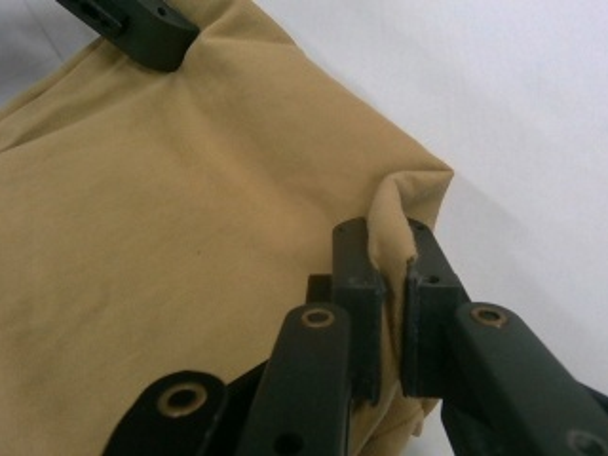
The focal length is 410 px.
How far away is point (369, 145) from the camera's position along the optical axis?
13.6cm

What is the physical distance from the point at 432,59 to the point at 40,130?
175mm

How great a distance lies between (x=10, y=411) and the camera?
0.12 metres

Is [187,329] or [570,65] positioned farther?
[570,65]

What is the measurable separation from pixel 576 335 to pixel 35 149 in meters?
0.22

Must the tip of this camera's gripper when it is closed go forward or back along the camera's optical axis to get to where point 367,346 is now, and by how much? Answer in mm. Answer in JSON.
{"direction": "back", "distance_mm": 34}

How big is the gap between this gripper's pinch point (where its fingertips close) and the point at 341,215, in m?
0.03

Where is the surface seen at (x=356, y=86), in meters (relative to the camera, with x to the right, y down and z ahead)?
(0.024, -0.064, 0.184)

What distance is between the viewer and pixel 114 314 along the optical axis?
0.446 ft

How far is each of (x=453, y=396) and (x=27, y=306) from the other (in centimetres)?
13.8

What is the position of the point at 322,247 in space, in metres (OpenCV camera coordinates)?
(0.006, 0.006, 0.134)

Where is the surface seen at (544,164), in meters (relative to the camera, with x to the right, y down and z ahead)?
(0.095, -0.025, 0.155)

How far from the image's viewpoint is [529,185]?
0.15 meters

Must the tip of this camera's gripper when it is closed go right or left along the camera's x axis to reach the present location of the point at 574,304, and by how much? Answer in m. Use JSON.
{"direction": "right", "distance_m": 0.073}

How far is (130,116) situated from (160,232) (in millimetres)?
62

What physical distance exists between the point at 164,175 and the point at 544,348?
0.492 feet

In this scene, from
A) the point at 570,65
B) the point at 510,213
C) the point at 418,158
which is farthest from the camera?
the point at 570,65

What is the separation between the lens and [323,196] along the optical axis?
13.9 cm

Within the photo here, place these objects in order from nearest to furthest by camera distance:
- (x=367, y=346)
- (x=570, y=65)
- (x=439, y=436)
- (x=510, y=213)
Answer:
(x=367, y=346), (x=439, y=436), (x=510, y=213), (x=570, y=65)

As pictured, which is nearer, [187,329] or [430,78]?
[187,329]

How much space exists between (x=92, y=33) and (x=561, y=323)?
250 millimetres

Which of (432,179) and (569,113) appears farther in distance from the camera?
(569,113)

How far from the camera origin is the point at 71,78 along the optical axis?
0.635 feet

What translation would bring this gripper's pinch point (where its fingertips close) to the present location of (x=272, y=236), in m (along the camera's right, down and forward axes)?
(-0.029, -0.003, 0.031)

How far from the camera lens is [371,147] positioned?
0.14 meters

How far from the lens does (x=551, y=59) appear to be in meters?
0.18

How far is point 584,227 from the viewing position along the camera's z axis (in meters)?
0.14
